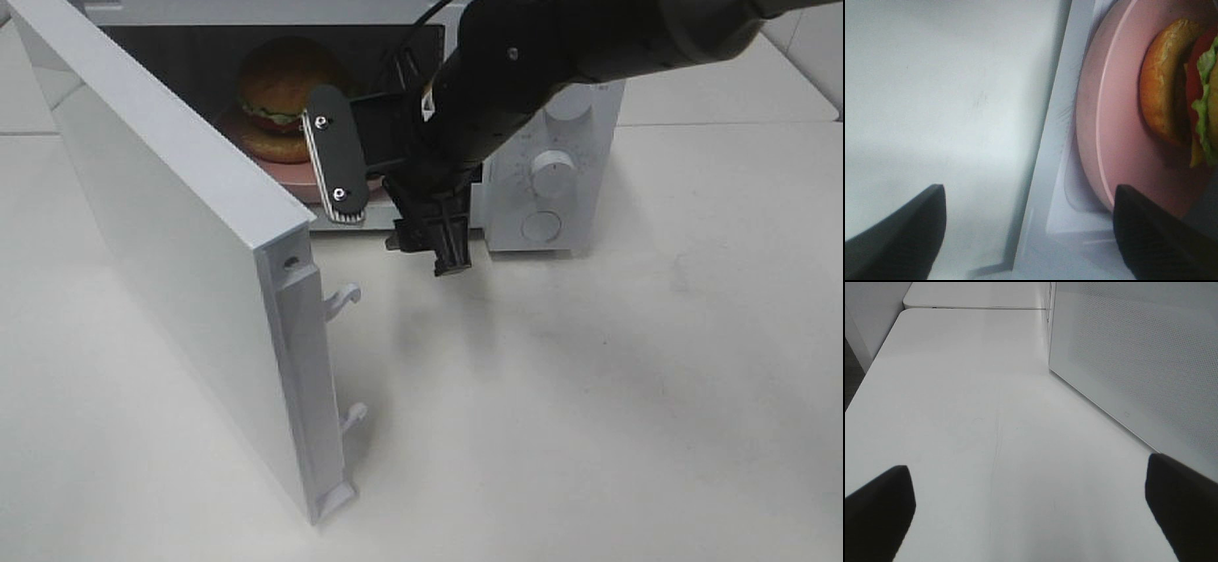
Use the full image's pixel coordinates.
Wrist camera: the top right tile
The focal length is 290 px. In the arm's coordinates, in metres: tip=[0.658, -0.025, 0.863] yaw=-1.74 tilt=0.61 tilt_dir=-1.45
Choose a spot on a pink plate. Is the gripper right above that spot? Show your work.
Pink plate: at (1125, 117)
Spot straight below the gripper: (941, 146)
Error right in the image ~ 0.144 m
Error up in the image ~ 0.016 m
Image right, in the arm's axes = (cos(yaw), sin(yaw)) = (cos(-1.74), sin(-1.74)) = (-0.168, -0.986)
Image up, in the arm's axes = (-sin(yaw), cos(yaw)) = (0.986, -0.168)
Move = error right * image right + error up * image up = 0.144 * (-0.168, -0.986) + 0.016 * (0.986, -0.168) = (-0.008, -0.145) m
Target = tip + move = (0.658, -0.025) + (-0.008, -0.145) = (0.650, -0.170) m
Distance to move = sqrt((-0.008)**2 + (-0.145)**2) = 0.145 m
Lined up (within 0.02 m)? 0.145 >= 0.02, so no
